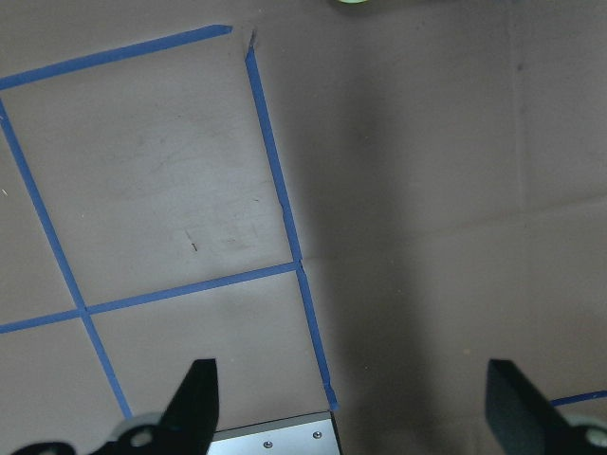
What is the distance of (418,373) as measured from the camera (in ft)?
1.707

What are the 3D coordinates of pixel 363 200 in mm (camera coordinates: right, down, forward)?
(53, -27, 453)

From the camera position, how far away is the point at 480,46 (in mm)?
411

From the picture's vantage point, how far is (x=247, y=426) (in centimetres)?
53.6

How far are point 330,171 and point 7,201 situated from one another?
12.77 inches

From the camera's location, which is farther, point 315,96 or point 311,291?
point 311,291

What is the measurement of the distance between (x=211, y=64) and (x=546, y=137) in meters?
0.333

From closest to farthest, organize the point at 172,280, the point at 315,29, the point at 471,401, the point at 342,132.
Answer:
the point at 315,29, the point at 342,132, the point at 172,280, the point at 471,401

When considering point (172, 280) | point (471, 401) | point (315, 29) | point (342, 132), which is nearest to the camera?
point (315, 29)

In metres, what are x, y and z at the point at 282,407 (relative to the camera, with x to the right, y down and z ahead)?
(-0.035, 0.215, 0.529)

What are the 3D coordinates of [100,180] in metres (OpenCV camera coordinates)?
(-0.209, -0.046, 0.437)

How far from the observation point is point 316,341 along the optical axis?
1.649 feet

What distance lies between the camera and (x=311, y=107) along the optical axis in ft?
1.387

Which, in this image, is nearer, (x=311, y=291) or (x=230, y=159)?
(x=230, y=159)

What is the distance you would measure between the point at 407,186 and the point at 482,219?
0.292ft

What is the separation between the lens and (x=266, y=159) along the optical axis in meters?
0.437

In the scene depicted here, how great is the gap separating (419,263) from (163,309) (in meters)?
0.282

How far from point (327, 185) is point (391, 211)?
0.236 feet

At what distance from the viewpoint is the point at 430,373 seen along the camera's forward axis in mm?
521

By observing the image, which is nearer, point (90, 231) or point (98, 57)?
point (98, 57)

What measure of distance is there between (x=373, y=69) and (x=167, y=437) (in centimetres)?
38.3

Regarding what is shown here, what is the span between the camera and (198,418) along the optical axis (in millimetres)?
107

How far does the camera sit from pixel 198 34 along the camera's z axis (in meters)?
0.399
